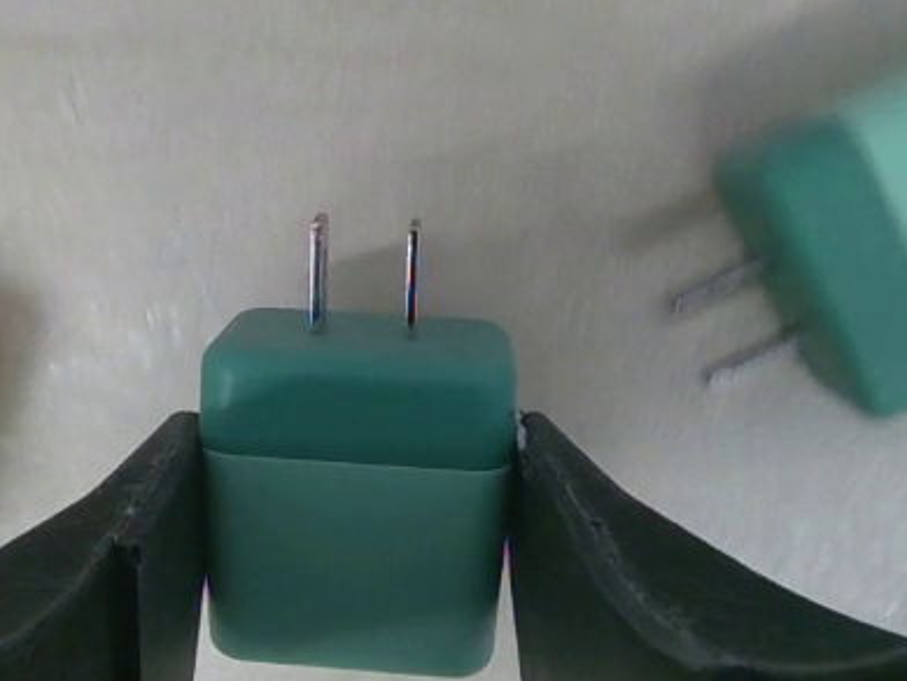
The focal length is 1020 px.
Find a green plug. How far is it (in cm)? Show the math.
Pixel: (355, 399)
Endpoints: (200, 432), (512, 455)
Span in the image = sqrt((512 - 200)**2 + (455 - 432)**2) = 313 px
Real span ~ 4.1 cm
Depth = focal length * real span / span in the image = 1020 * 4.1 / 313 = 13.4 cm
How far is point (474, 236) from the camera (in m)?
0.16
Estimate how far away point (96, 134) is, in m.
0.17
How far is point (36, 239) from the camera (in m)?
0.17
